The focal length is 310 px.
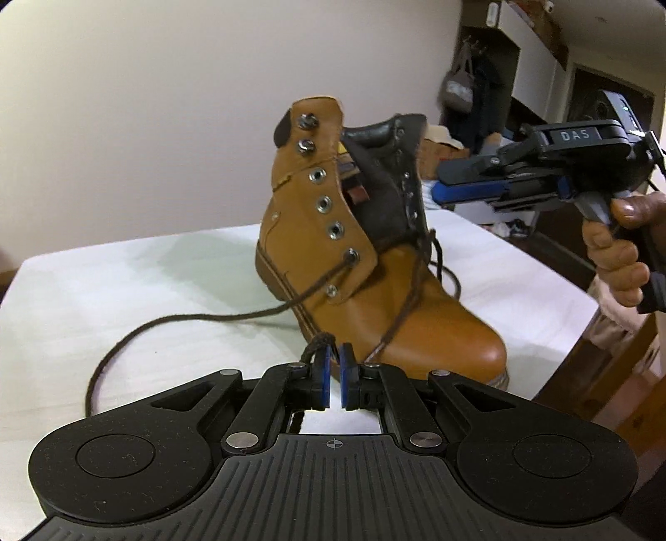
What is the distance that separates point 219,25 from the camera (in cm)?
104.8

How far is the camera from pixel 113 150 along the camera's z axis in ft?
3.691

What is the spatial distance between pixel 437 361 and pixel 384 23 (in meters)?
2.035

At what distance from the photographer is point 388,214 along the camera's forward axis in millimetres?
233

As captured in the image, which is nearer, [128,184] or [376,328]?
[376,328]

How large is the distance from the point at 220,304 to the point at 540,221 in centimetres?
376.5

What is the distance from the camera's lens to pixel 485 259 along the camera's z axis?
17.87 inches

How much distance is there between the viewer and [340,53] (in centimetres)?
144.3

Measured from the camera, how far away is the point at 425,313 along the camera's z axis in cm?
19.4

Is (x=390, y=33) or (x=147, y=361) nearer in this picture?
(x=147, y=361)

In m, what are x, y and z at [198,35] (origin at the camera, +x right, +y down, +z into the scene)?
(-0.618, -1.100, 1.030)

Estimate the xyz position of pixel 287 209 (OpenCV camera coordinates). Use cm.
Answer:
(-3.3, -4.7, 22.6)

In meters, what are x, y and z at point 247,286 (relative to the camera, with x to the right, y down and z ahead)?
(-0.081, 0.013, 0.294)

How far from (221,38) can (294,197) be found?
4.794 feet

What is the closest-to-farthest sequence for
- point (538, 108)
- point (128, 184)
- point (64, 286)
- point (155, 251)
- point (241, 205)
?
point (64, 286), point (155, 251), point (128, 184), point (241, 205), point (538, 108)

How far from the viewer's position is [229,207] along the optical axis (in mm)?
1638

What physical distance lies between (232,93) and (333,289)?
1494 mm

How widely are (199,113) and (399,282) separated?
58.33 inches

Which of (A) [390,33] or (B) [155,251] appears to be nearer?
(B) [155,251]

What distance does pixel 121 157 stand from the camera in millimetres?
1168

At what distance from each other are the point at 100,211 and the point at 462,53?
2626 mm

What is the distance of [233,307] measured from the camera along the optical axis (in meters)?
0.264

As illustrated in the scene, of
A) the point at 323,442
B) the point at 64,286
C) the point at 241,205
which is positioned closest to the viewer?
the point at 323,442
